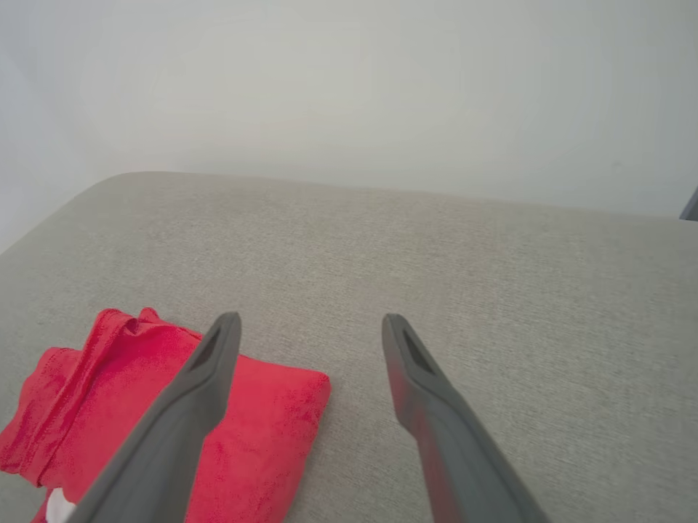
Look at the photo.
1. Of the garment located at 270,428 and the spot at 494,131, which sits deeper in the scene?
Farther: the spot at 494,131
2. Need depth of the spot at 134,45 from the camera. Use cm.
It's roughly 60.8 cm from the lens.
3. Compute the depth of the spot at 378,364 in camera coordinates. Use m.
It's about 0.271 m away.
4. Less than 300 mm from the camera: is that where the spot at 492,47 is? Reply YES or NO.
NO
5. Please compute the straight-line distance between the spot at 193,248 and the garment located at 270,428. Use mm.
Around 253 mm, point to point.
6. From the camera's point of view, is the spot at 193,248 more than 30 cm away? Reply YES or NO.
YES
